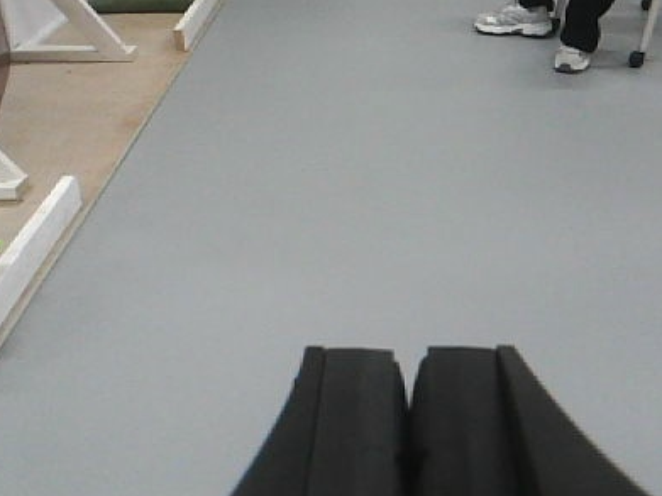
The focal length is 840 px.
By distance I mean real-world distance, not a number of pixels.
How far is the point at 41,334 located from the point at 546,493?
1.64m

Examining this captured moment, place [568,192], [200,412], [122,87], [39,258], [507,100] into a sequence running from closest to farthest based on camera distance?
[200,412] → [39,258] → [568,192] → [507,100] → [122,87]

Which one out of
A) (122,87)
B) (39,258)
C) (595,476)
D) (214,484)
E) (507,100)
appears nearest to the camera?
(595,476)

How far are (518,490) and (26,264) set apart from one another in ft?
5.72

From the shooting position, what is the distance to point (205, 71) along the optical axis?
9.195 feet

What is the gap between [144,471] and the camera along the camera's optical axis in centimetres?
133.3

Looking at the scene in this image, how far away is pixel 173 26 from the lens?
10.396ft

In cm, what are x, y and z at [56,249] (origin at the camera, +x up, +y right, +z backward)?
(0.0, -58.0, -186.8)

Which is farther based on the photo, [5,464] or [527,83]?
[527,83]

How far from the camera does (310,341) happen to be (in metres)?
1.53

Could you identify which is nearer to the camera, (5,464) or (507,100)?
(5,464)

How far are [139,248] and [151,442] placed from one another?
600mm

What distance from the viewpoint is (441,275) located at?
1.74m

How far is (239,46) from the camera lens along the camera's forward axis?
3008 mm

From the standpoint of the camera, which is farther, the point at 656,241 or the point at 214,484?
the point at 656,241

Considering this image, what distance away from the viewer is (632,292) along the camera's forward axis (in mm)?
1644

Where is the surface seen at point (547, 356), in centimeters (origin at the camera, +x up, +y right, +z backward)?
(-19.5, 38.9, -149.9)

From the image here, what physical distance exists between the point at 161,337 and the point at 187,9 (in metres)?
2.02

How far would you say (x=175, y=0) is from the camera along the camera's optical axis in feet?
10.74

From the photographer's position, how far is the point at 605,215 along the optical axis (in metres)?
1.90

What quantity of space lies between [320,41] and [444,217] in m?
1.33

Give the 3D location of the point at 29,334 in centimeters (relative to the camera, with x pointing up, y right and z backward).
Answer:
(-15.6, -55.2, -163.8)

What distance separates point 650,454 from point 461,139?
3.852ft
